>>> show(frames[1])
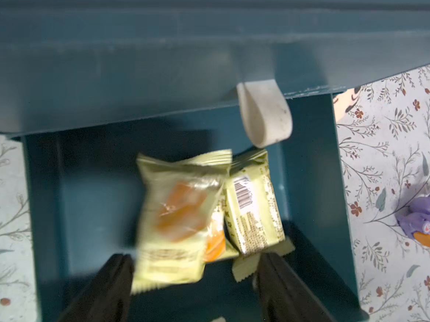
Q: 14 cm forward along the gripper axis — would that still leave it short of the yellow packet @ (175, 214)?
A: No
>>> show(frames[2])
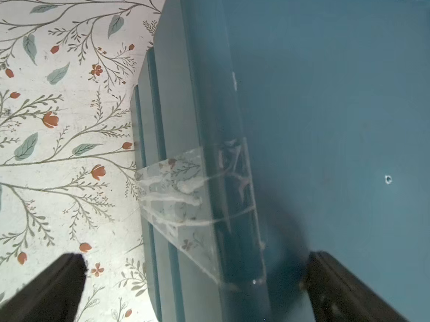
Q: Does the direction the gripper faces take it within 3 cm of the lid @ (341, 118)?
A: No
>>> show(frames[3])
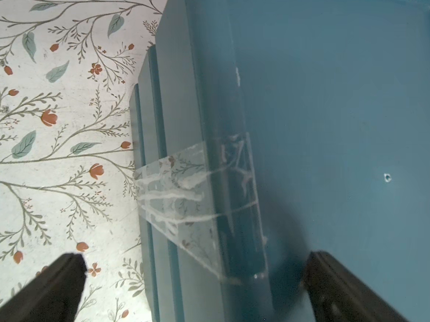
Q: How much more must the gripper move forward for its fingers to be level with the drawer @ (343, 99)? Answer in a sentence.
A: The approach depth from the fingertips to the drawer @ (343, 99) is about 4.9 cm.
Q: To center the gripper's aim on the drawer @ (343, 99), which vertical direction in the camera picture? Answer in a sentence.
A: Per the wrist feed, pointing the jaws at the drawer @ (343, 99) needs a move up.
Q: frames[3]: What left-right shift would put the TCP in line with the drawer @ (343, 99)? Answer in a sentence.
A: Laterally, the drawer @ (343, 99) lies away from the gripper tips by 6.8 cm right.
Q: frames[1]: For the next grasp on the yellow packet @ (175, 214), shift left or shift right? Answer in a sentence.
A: The side of the gripper that the yellow packet @ (175, 214) is on is the left.
